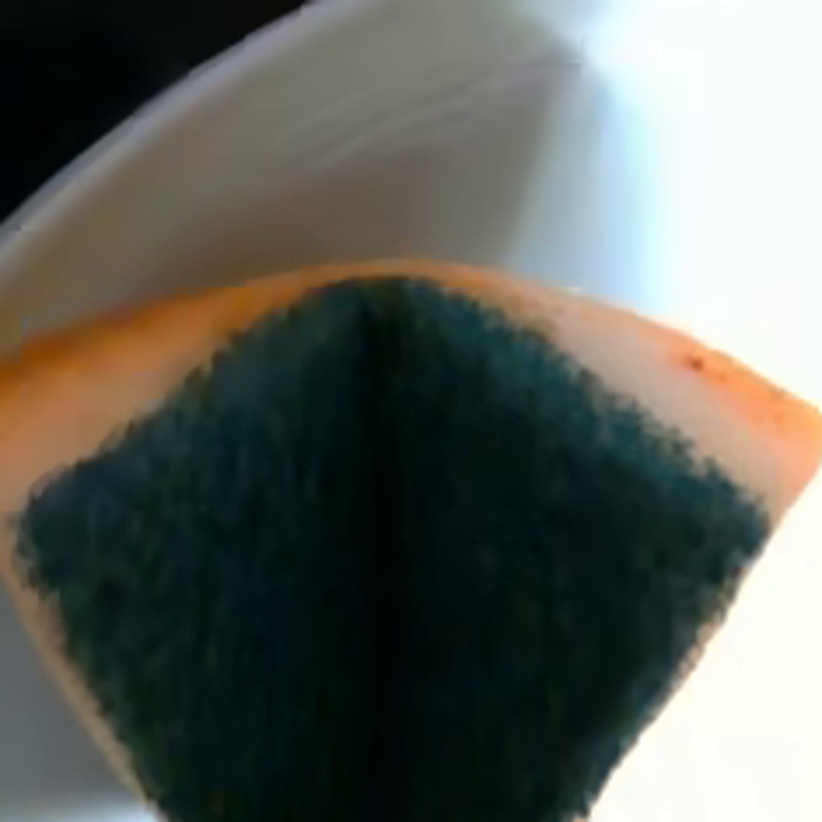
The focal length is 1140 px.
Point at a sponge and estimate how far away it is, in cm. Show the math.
Position in the image: (376, 494)
Edges: (101, 738), (685, 340)
Size in the image = √((685 − 101)² + (738 − 340)²) = 707 px
True size ≈ 4.7 cm
Depth = focal length × true size / size in the image = 1140 × 4.7 / 707 = 7.6 cm
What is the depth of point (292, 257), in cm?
9.4
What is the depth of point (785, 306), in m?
0.111
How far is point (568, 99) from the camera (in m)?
0.099
